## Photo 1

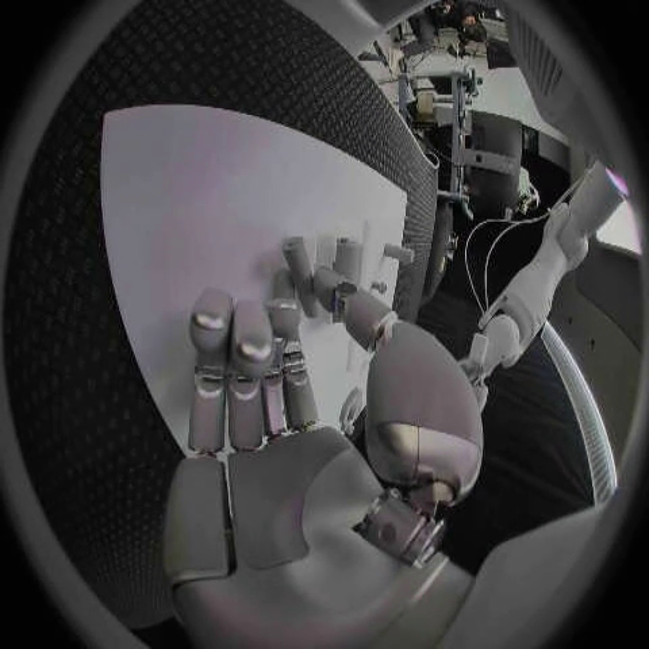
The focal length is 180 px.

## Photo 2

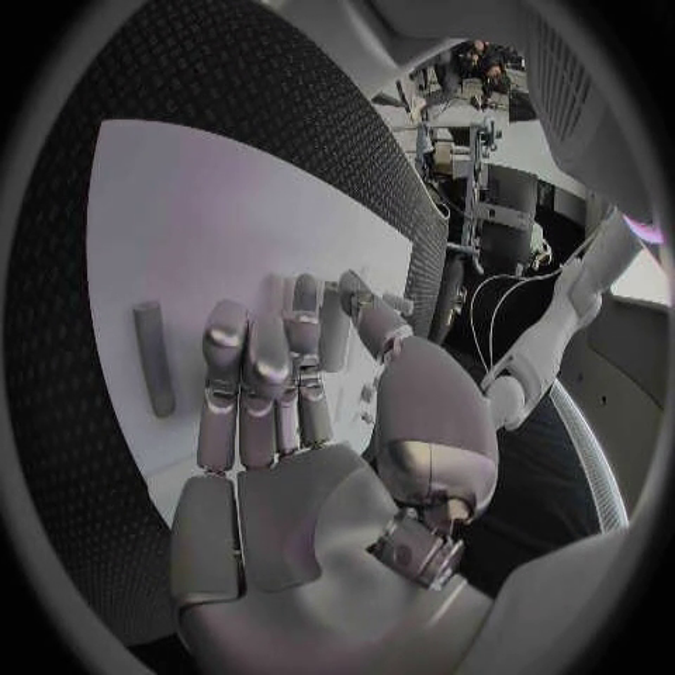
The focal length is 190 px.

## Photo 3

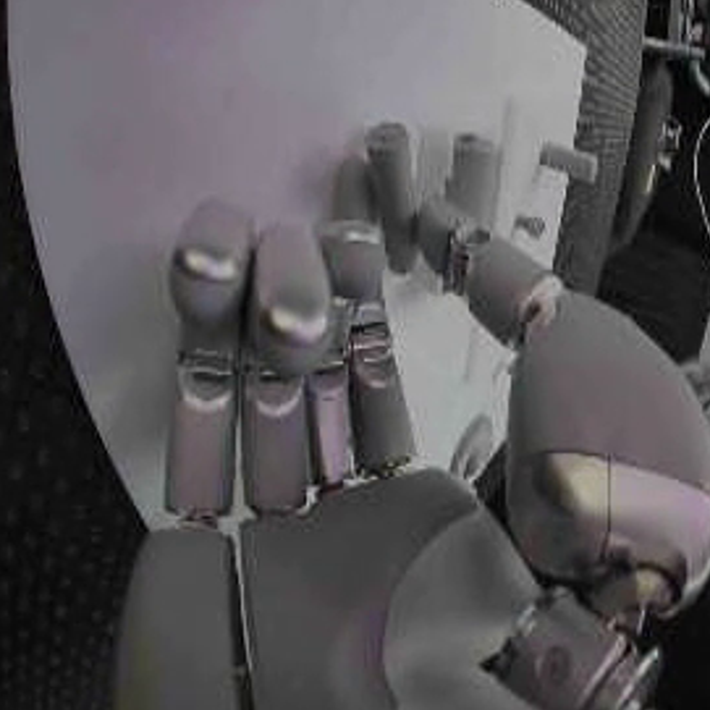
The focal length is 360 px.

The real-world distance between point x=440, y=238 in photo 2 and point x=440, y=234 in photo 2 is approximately eleven millimetres.
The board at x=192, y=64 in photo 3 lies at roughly eighty millimetres from the camera.
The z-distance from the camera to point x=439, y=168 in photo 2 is eight hundred ninety-six millimetres.
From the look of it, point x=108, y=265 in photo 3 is eighty-nine millimetres from the camera.
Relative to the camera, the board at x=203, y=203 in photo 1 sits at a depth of seventy-nine millimetres.
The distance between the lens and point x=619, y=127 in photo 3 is three hundred eighty-five millimetres.
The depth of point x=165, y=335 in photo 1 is eighty-one millimetres.
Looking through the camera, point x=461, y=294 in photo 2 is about one thousand four hundred thirty-six millimetres away.
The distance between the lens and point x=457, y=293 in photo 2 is one thousand four hundred ten millimetres.
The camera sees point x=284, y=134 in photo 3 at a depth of one hundred seven millimetres.
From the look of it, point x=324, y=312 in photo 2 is one hundred forty-eight millimetres from the camera.
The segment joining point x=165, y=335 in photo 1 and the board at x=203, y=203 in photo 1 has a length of sixty-four millimetres.
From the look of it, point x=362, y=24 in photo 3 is one hundred four millimetres from the camera.
